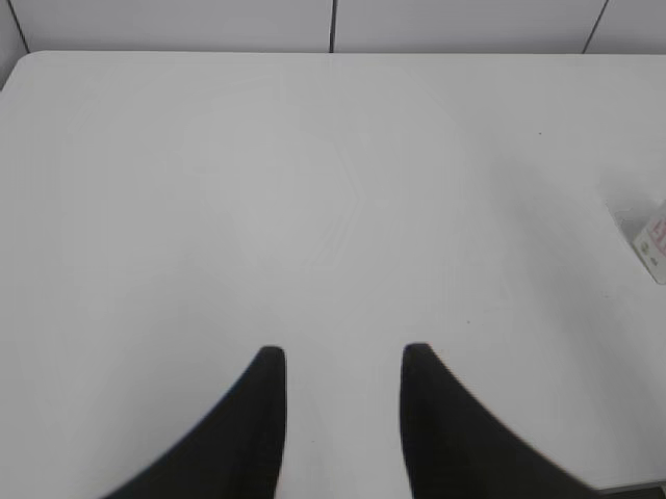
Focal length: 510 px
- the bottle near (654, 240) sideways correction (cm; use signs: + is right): 27.2
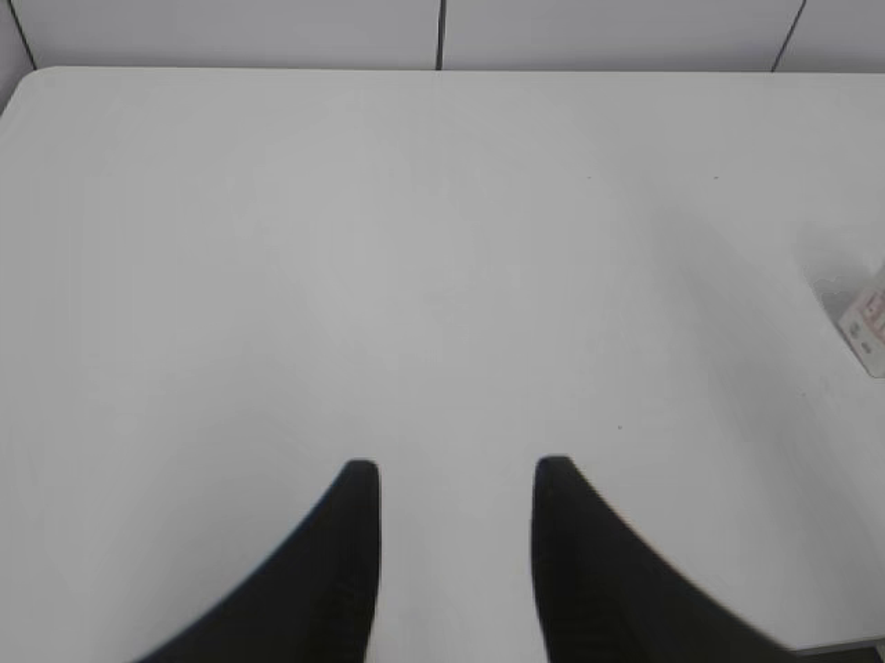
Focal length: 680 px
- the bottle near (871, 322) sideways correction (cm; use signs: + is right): 27.3
